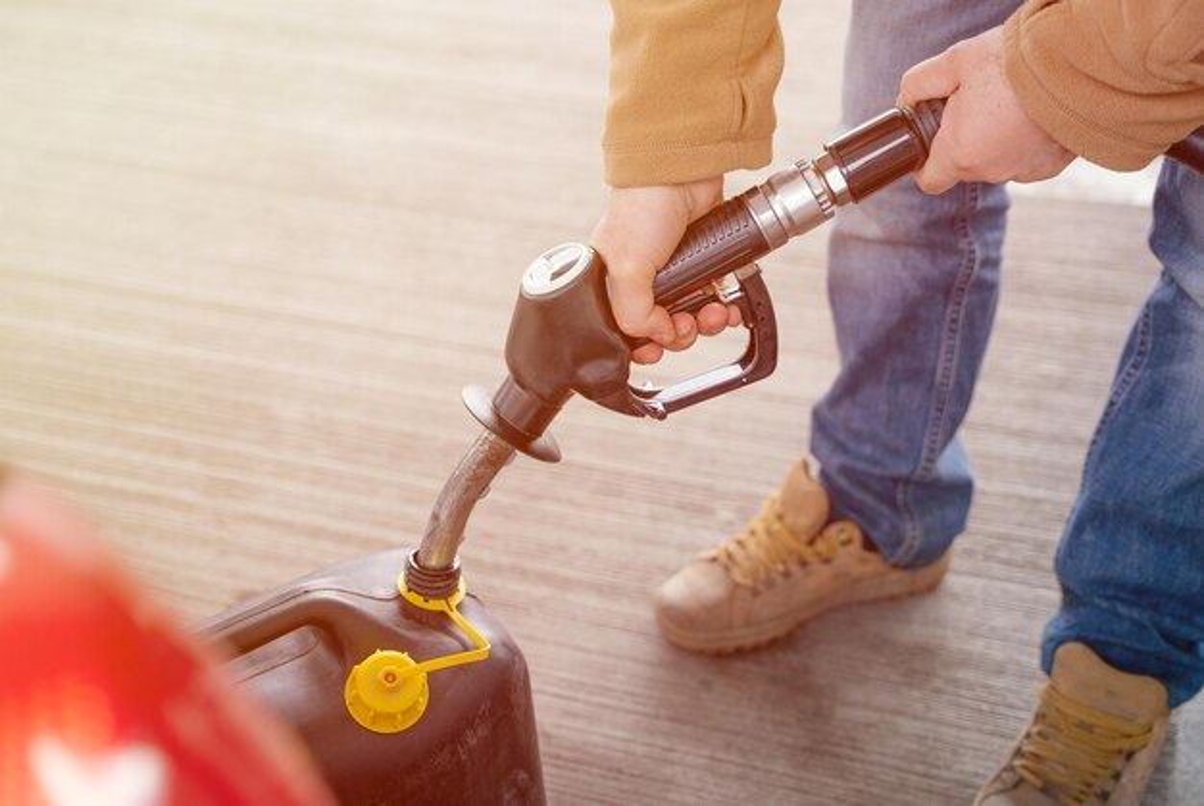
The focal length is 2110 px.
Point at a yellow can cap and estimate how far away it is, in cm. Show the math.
Pixel: (387, 691)
Opposite edges: (347, 705), (426, 680)
Span in pixels = sqrt((426 - 347)^2 + (705 - 680)^2) = 83 px
Actual span ≈ 5.4 cm
Distance = focal length * actual span / span in pixels = 2110 * 5.4 / 83 = 137.3 cm
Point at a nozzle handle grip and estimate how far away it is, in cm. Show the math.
Pixel: (710, 251)
Opposite edges: (654, 297), (752, 218)
Span in pixels = sqrt((752 - 654)^2 + (297 - 218)^2) = 126 px
Actual span ≈ 8.1 cm
Distance = focal length * actual span / span in pixels = 2110 * 8.1 / 126 = 135.6 cm
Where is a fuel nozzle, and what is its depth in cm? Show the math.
Pixel: (685, 283)
Opposite edges: (404, 576), (939, 102)
Span in pixels = sqrt((939 - 404)^2 + (576 - 102)^2) = 715 px
Actual span ≈ 46.3 cm
Distance = focal length * actual span / span in pixels = 2110 * 46.3 / 715 = 136.6 cm
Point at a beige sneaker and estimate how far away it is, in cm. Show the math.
Pixel: (779, 574)
Opposite edges: (656, 612), (945, 554)
Span in pixels = sqrt((945 - 656)^2 + (612 - 554)^2) = 295 px
Actual span ≈ 24.9 cm
Distance = focal length * actual span / span in pixels = 2110 * 24.9 / 295 = 178.1 cm
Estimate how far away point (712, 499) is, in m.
1.937
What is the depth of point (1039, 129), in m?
1.309
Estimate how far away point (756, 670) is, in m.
1.762
